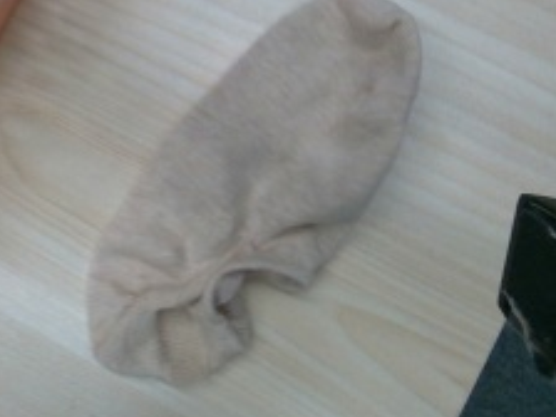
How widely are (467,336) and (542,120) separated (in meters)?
0.09

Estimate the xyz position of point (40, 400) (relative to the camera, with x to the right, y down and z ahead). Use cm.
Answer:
(-9.4, 7.7, 20.7)

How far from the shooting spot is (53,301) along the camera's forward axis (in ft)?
0.68

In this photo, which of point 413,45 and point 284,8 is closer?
point 413,45

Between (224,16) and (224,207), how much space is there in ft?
0.26

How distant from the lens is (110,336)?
0.688 ft

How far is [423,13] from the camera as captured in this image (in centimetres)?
22.6

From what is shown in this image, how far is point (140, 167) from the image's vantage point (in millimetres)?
213

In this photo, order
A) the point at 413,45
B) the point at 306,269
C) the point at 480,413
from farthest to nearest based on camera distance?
the point at 480,413 > the point at 306,269 > the point at 413,45

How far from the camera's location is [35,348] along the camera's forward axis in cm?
20.7

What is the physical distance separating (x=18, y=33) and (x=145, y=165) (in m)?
0.08

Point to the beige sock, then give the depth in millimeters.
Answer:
(264,182), 218 millimeters

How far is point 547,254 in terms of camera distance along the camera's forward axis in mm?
86

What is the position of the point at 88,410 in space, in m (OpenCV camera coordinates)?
(-0.075, 0.080, 0.208)

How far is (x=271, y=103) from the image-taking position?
0.714ft

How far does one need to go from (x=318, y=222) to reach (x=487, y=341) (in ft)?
0.26

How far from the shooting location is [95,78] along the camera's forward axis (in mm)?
212
